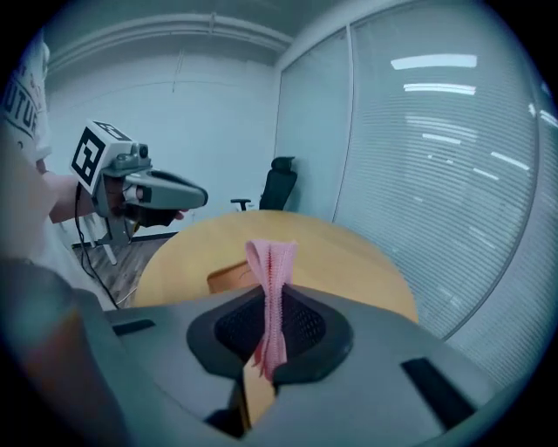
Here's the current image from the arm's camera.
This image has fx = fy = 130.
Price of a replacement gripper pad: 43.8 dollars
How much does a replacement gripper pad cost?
A replacement gripper pad costs 43.8 dollars.
Could you check if the surface at (x=194, y=157) is closer to the camera than 30 in?
No.
The surface at (x=194, y=157) and the pink cloth at (x=272, y=288): distance, in inches?
77.7 in.
Distance from camera: which is greater, the pink cloth at (x=272, y=288) or the surface at (x=355, y=189)?
The surface at (x=355, y=189).
closest to cam between the surface at (x=162, y=152) and the surface at (x=186, y=287)?
The surface at (x=186, y=287).
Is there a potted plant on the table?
No, there isn't.
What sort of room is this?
An office-like room with glass partitions.
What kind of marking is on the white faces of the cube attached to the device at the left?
It has a black-and-white square marker pattern, like a fiducial tag.
